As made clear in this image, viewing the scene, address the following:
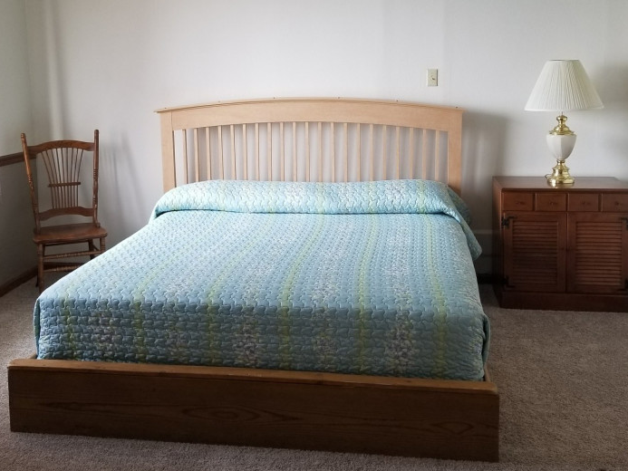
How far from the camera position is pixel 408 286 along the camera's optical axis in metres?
2.57

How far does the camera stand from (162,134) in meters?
4.33

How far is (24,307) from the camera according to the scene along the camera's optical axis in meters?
3.94

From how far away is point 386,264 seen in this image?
112 inches

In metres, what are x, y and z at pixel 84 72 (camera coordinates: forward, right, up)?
(4.44, -1.30, 0.92)

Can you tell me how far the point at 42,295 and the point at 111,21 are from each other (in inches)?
89.6

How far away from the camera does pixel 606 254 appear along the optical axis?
3813mm

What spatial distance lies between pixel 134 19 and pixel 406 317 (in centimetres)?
276

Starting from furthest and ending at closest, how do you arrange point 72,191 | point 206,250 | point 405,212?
point 72,191 > point 405,212 > point 206,250

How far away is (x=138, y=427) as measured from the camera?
2.49 metres

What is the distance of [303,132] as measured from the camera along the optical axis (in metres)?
4.34

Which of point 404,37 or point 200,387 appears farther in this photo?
point 404,37

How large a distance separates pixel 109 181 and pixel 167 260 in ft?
5.68

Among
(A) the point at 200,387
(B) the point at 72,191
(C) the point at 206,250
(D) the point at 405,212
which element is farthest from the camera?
(B) the point at 72,191

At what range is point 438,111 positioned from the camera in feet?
13.5

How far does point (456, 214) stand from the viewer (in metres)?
3.71

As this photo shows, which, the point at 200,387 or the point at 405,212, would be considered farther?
the point at 405,212

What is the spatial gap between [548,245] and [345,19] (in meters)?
1.58

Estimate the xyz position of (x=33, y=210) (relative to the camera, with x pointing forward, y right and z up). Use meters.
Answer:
(4.21, -1.50, 0.13)

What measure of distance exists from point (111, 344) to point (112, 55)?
2373 mm

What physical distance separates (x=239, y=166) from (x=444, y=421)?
2406mm

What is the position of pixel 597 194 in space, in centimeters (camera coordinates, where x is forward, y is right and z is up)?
(377, 134, 20)

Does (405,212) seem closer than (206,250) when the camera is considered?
No
